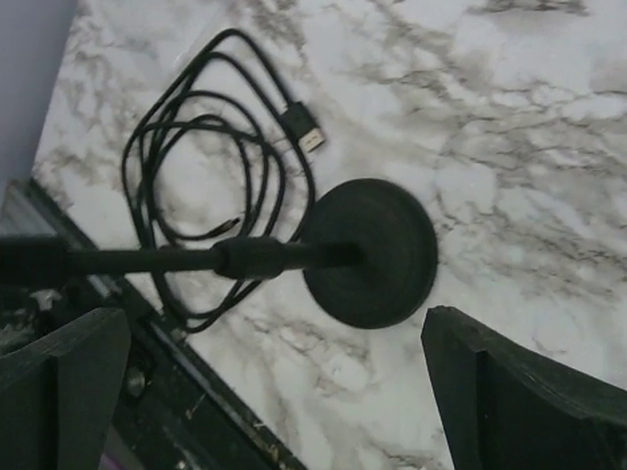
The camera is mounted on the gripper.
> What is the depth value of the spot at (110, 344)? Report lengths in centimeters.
13.1 centimeters
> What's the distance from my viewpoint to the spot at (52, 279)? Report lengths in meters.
0.192 meters
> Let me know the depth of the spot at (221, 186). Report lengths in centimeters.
48.2 centimeters
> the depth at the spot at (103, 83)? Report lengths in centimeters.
59.5 centimeters
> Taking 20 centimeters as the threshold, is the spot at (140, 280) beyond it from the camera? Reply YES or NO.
YES
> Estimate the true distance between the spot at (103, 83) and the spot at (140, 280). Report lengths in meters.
0.232 meters
